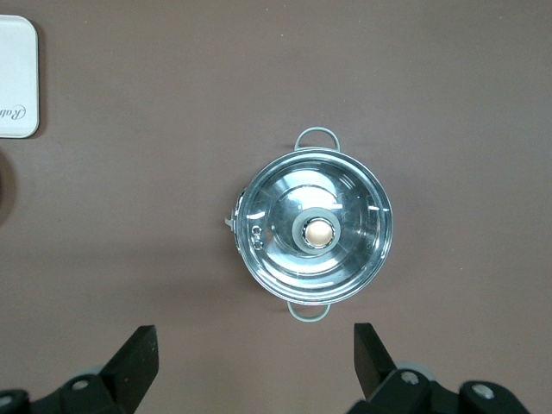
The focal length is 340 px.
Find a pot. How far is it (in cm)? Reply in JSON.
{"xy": [311, 220], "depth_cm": 47.7}
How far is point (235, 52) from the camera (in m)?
0.623
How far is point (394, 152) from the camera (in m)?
0.636
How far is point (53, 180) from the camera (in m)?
0.635
